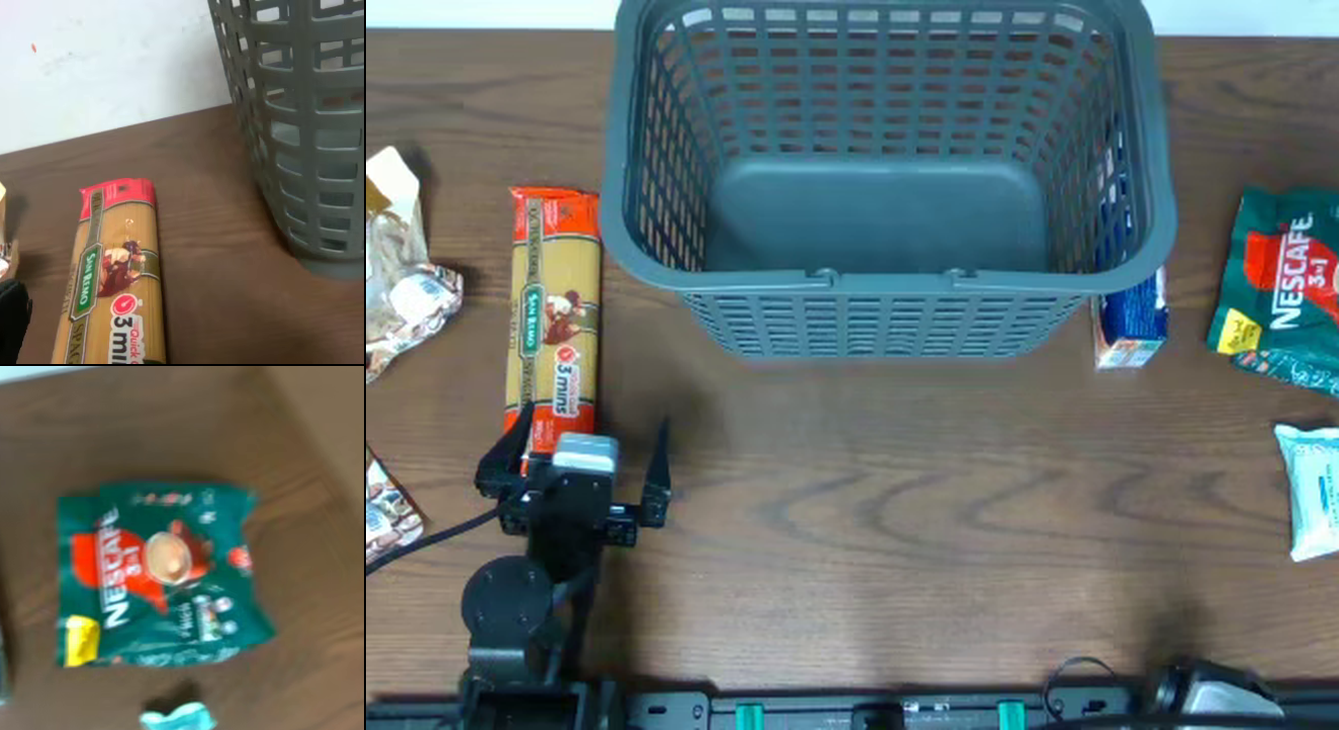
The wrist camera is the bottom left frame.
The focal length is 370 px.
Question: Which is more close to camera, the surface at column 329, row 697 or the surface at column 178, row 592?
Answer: The surface at column 178, row 592.

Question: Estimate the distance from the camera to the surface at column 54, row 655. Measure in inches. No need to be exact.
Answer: 16 inches.

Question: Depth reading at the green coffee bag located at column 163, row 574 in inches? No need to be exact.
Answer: 15 inches.

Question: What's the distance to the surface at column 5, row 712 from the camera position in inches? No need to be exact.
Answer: 15 inches.

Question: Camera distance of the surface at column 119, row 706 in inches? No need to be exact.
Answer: 16 inches.

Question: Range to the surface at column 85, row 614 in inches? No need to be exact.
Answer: 16 inches.

